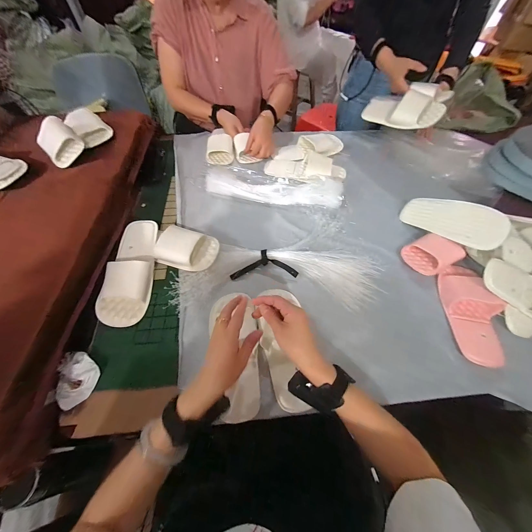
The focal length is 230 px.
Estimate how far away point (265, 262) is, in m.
0.544
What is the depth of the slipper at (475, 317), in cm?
48.8
